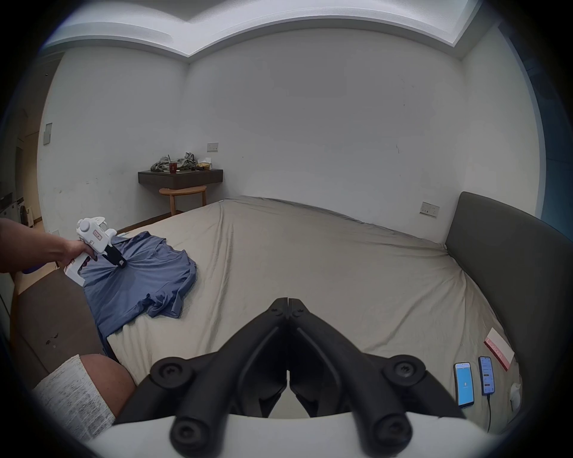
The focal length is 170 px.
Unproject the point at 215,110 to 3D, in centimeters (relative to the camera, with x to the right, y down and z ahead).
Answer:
(-78.3, -131.8, 147.6)

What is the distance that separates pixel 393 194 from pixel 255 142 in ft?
4.216

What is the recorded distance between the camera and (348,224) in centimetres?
117.7

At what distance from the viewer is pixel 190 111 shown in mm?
1584

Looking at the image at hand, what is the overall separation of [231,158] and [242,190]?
35.9 cm

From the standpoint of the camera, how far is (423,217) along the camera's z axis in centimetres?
108.4

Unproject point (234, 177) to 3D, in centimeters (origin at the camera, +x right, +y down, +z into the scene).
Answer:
(-52.5, -52.8, 164.8)

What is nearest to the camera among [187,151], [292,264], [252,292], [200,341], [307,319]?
[307,319]

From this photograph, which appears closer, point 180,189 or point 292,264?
point 292,264

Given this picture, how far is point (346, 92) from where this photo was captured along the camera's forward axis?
3.313 feet

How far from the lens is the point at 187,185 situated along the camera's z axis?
4.283 ft

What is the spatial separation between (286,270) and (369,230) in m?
0.796

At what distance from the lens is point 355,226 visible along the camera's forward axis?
115.5cm

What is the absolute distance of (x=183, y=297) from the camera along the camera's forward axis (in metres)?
0.410

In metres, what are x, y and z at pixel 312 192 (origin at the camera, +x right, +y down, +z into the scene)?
(0.229, -0.312, 1.400)

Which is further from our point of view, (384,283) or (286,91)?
(286,91)

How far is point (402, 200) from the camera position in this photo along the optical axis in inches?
44.37

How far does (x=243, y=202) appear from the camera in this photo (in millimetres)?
1409

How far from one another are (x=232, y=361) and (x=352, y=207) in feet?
4.590

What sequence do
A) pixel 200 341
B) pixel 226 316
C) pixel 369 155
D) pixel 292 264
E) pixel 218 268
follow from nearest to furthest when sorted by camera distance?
pixel 200 341, pixel 226 316, pixel 218 268, pixel 292 264, pixel 369 155

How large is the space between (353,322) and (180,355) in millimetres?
446

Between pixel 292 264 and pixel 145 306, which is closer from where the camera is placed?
pixel 145 306

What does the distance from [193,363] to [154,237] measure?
86.8 cm
